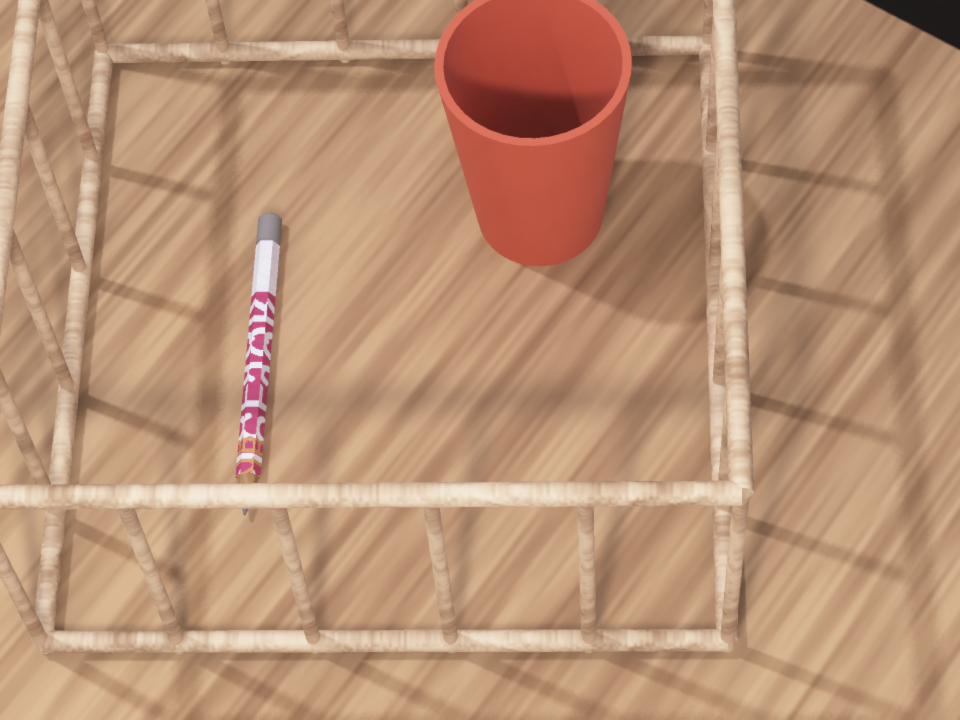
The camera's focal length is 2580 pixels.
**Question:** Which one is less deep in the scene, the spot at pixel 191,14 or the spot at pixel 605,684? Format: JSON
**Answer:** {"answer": "spot at pixel 605,684"}

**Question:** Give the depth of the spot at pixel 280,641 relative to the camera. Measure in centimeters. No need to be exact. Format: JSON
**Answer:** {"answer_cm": 87}

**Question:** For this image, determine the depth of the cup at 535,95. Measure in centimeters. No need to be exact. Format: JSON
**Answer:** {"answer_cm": 93}

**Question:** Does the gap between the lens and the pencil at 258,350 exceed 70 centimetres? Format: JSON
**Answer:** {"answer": true}

